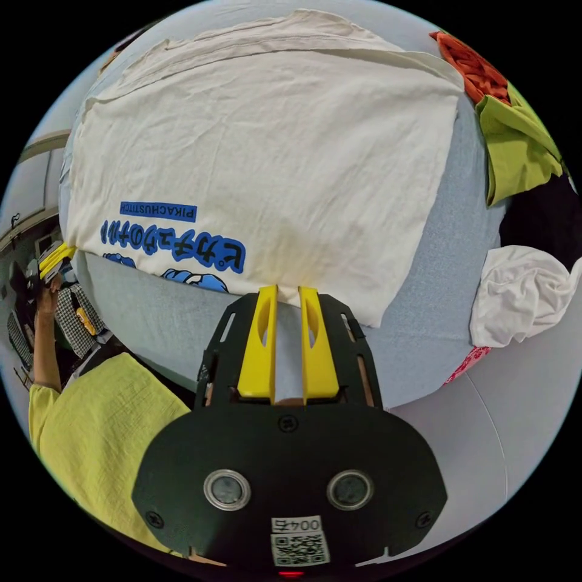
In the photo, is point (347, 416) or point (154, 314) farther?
point (154, 314)

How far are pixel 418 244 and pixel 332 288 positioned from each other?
11.3 centimetres

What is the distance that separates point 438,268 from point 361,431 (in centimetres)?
22.3

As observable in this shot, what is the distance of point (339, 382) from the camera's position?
6.3cm

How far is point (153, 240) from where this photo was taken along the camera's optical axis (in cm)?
16.8

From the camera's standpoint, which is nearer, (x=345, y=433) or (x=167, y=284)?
(x=345, y=433)

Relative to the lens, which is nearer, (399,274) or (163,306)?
(399,274)

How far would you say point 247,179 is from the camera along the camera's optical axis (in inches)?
5.47

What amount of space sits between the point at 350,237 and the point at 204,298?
0.193 m

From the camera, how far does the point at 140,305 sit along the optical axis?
22.4 centimetres

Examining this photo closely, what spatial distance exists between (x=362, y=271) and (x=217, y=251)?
0.160 metres

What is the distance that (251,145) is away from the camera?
122mm

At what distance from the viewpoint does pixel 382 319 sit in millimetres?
207

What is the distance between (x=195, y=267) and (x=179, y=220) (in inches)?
2.32

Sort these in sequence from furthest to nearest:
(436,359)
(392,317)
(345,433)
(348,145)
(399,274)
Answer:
(436,359) → (392,317) → (399,274) → (348,145) → (345,433)

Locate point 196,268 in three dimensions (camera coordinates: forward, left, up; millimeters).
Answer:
(183, 116, 31)

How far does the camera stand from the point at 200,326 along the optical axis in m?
0.231

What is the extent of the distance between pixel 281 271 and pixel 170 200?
6.17 inches

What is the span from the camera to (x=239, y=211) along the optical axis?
15.4 centimetres

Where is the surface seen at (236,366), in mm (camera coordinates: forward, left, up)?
(68, 25, -31)

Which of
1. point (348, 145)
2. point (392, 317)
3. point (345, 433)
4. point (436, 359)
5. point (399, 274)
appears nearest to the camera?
point (345, 433)

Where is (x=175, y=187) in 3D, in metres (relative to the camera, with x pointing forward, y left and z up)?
(0.140, 0.132, 0.119)

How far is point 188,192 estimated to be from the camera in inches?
5.64
